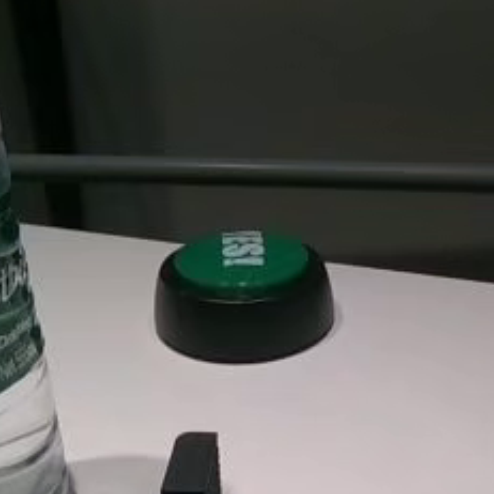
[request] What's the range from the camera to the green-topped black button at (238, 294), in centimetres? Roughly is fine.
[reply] 37 cm
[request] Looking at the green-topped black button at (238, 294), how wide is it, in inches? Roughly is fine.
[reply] 3 in
